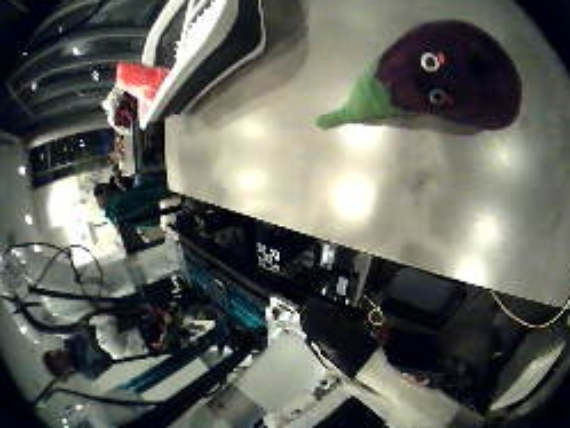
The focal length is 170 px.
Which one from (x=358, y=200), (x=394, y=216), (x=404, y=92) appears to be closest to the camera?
(x=404, y=92)

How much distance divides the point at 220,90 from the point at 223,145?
119 millimetres

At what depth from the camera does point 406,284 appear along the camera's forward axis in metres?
0.73

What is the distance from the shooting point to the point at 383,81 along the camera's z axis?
0.345 feet

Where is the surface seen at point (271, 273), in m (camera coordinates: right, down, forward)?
(-0.026, 0.110, 0.307)

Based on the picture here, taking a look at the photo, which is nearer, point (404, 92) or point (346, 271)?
point (404, 92)

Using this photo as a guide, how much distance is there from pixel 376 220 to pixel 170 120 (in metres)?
0.65

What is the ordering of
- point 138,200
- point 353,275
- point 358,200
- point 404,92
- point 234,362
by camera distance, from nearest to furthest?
point 404,92
point 358,200
point 234,362
point 353,275
point 138,200

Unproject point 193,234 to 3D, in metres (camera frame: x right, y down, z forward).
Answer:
(-0.259, 0.057, 0.451)

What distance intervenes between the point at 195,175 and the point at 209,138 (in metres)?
0.12

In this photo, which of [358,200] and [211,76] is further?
[211,76]

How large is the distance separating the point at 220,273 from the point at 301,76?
37.8 cm

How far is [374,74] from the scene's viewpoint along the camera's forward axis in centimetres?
11.0

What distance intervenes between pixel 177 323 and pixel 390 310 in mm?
959

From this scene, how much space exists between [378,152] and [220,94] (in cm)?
32.0

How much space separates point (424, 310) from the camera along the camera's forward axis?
26.57 inches

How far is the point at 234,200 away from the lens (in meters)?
0.34

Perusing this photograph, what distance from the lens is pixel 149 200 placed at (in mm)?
1725

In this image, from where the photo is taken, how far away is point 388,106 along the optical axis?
0.12 m

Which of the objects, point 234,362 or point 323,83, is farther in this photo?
point 234,362

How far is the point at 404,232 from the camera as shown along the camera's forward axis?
0.17 m

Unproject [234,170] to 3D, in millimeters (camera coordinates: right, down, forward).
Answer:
(-97, -84, 322)

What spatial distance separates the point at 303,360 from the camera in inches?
7.84
